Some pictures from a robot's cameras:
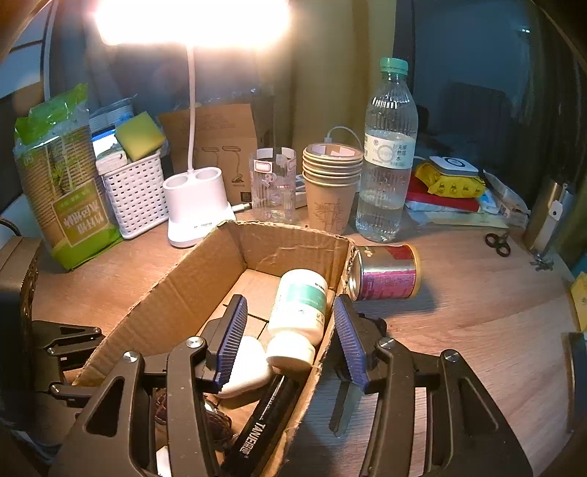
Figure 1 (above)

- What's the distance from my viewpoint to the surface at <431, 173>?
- 0.331 m
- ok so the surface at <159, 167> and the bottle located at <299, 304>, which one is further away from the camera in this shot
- the surface at <159, 167>
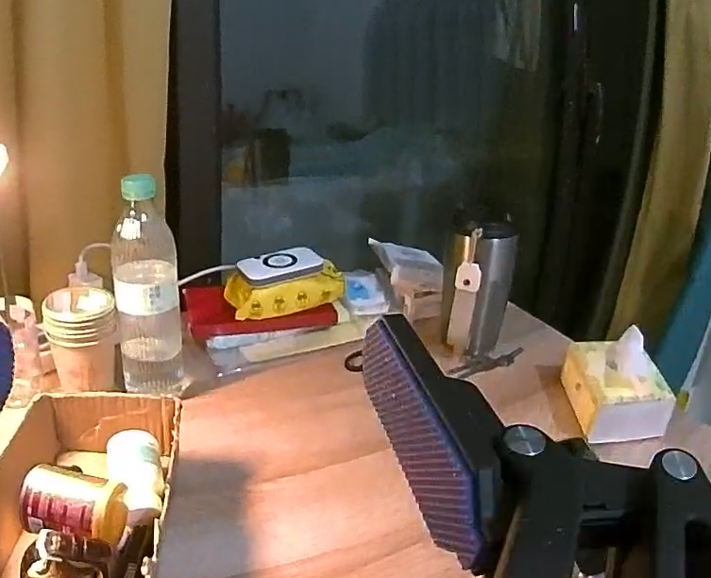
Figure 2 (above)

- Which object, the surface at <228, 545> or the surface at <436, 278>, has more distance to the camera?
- the surface at <436, 278>
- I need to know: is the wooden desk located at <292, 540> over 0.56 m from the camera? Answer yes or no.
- no
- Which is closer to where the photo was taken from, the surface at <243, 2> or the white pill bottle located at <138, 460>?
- the white pill bottle located at <138, 460>
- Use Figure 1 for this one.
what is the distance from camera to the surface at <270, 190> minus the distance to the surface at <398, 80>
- 0.094 m
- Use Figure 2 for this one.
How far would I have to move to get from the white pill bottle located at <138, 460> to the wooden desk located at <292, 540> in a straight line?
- 0.136 m
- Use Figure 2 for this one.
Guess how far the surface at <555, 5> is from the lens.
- 1.110 m
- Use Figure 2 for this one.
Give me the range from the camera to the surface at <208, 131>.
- 0.762 m
